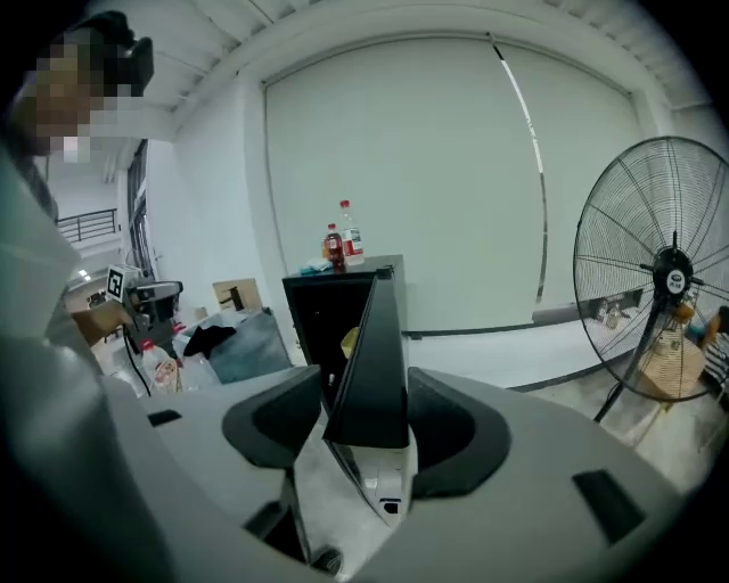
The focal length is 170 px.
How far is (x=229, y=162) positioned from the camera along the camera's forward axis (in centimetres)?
83.3

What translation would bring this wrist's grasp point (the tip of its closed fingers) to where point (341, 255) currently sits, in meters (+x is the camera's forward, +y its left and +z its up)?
(0.560, 0.089, 0.189)

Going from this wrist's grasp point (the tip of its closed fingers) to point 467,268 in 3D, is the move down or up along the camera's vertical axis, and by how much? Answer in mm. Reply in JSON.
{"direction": "up", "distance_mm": 186}

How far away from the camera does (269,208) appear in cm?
105.9

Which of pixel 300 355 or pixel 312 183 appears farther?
pixel 300 355

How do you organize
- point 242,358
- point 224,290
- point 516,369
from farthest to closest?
point 224,290 > point 516,369 > point 242,358

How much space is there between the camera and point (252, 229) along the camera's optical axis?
0.950 m

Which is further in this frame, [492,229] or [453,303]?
[453,303]

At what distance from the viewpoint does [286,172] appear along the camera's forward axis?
99.4 centimetres

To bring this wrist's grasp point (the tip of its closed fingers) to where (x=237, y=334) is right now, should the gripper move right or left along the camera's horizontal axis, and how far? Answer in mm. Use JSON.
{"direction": "left", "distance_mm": 703}

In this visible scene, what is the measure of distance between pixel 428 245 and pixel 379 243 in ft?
0.959

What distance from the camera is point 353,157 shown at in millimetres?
882

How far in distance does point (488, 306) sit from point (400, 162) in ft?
3.430

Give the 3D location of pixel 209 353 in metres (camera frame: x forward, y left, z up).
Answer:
(0.635, 0.756, -0.307)

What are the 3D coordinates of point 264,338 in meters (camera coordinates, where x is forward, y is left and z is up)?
(1.018, 0.662, -0.319)

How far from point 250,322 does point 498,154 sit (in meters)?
1.748

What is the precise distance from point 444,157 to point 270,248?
1.230 meters

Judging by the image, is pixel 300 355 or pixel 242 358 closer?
pixel 242 358

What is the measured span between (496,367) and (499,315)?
36.6 cm

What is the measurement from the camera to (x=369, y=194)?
0.939 m

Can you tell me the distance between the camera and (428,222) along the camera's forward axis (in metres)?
0.917

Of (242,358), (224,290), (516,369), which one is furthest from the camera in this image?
(224,290)

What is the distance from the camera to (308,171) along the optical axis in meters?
0.965

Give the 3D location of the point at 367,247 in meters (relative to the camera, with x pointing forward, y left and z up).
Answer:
(1.054, -0.010, 0.265)

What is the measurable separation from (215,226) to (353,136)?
116.5 cm

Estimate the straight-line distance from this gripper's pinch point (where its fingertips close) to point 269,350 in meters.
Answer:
1.190

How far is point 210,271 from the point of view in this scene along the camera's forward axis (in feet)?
3.891
